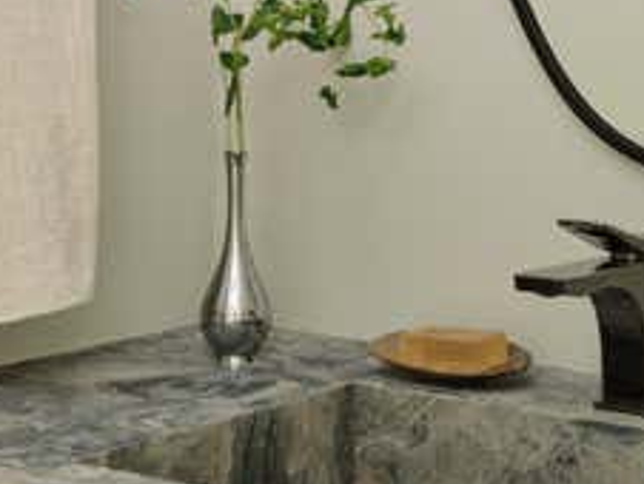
Measure how far the green leafy branch at pixel x=277, y=18 and the wooden soap dish at pixel x=454, y=354 are from each other. Answer in cm. A rough figure will do. Don't use digits.
=> Thirty-three centimetres
Quick check: how far is pixel x=235, y=465 from the silver bud vase at pixel x=235, y=283 in cm? A rough figure will do. Don't use digits.
=> Twenty-one centimetres
Where along the depth axis is the green leafy branch, counting from the camera in cm? A rough figure will do. Don't use digits.
=> Two hundred twenty-one centimetres
How long would a straight line from pixel x=329, y=223 to pixel x=129, y=121 be in cm? A rough figure will do. Don't use digits.
=> Twenty-one centimetres
distance from camera to the silver bud vase in cm? A rough figure will do. Don't use digits.
=> Two hundred twenty-two centimetres
Along the viewing direction, how far away is the wooden soap dish in cm? A rough figure will do. Don't use digits.
=> Two hundred fifteen centimetres
I want to know how far pixel x=542, y=345 is from the camera. Answer in cm. A rough figure will do. Don't use digits.
=> Two hundred twenty-four centimetres
Is pixel x=129, y=121 less than 400 centimetres out from the lens? (yes/no)
=> Yes
